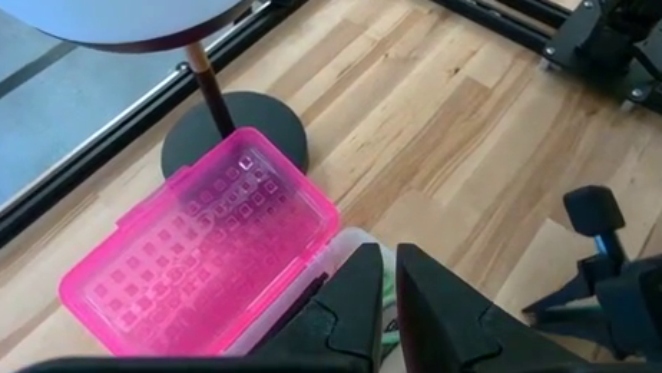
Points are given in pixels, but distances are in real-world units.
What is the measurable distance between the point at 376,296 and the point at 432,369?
0.056 feet

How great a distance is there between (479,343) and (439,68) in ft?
1.80

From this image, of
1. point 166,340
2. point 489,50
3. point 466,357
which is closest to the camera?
point 466,357

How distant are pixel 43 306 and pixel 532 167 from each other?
1.669 feet

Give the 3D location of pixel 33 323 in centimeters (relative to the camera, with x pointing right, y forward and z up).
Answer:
(-27.3, 43.6, -12.6)

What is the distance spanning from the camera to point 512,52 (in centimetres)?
58.3

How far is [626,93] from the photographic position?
0.52 m

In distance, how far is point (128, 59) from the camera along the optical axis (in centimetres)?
184.4

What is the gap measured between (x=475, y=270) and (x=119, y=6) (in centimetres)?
36.1

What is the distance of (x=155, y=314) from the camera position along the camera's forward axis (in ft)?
1.34

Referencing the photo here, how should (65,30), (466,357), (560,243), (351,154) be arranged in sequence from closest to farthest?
(466,357)
(65,30)
(560,243)
(351,154)

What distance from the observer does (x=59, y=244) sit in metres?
0.47

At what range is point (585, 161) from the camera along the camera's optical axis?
49.6 cm

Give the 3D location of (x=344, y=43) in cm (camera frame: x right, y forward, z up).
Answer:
(1.8, 60.0, 18.4)

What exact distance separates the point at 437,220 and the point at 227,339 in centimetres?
23.0

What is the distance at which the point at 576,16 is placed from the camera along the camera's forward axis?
57.3 cm

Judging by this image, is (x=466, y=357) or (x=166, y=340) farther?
(x=166, y=340)

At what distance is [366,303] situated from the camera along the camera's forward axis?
0.07 m

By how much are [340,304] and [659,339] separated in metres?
0.29

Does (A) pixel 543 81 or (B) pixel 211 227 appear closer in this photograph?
(B) pixel 211 227

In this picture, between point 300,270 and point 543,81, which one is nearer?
point 300,270

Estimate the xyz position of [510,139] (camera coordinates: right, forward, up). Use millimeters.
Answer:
(203, 514, 52)

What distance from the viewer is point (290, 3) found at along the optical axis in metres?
0.62
